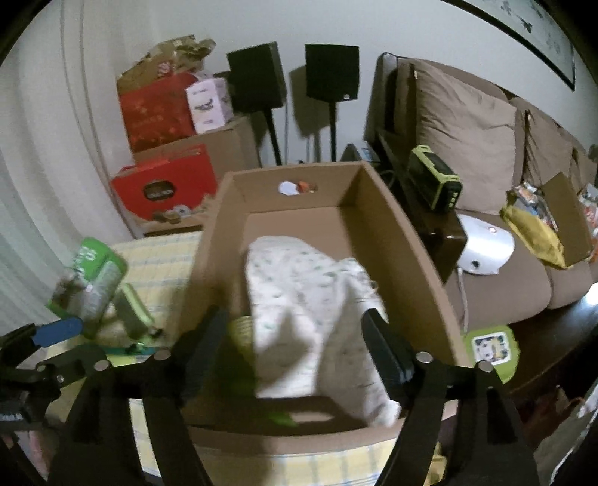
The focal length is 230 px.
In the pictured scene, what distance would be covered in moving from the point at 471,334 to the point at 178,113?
1.053 metres

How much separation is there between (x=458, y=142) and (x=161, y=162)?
0.919m

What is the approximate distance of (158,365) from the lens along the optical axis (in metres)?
0.065

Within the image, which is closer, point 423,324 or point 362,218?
point 423,324

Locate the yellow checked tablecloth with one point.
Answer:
(336,464)

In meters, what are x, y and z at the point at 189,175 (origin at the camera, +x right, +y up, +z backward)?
(-0.283, 0.199, -0.561)

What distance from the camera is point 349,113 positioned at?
0.859 m

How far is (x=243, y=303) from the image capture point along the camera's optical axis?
286mm

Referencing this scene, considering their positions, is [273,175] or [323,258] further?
[273,175]

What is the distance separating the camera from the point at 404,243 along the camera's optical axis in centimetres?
22.9

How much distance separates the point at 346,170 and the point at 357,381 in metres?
0.308

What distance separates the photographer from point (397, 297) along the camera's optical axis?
0.819 ft

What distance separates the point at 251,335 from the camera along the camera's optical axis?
0.697 feet

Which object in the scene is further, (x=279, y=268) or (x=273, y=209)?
(x=273, y=209)

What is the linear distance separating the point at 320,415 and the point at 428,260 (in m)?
0.188

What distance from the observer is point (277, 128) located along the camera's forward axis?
3.028 ft

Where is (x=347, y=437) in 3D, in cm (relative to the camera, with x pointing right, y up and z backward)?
(3.5, -12.2, -10.8)

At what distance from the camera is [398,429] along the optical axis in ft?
0.347
